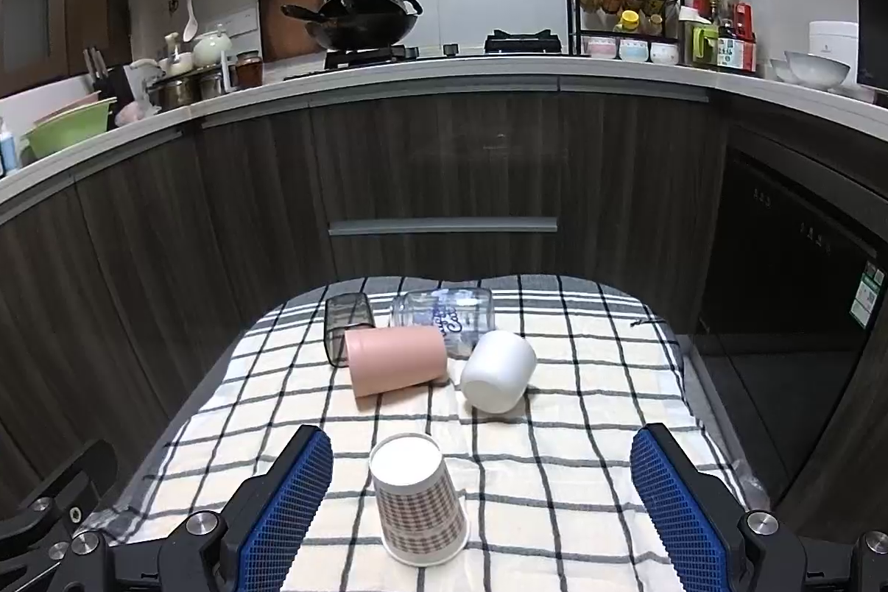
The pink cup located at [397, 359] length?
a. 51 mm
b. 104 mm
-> b
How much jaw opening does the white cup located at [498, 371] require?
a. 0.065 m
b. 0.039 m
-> a
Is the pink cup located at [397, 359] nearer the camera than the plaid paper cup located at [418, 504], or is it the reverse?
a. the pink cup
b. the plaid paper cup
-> b
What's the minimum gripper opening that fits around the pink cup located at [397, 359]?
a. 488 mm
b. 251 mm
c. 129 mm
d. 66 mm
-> d
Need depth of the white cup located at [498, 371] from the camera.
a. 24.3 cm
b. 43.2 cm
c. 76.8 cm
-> b
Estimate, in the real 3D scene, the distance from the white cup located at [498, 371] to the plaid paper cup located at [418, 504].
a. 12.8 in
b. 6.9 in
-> b
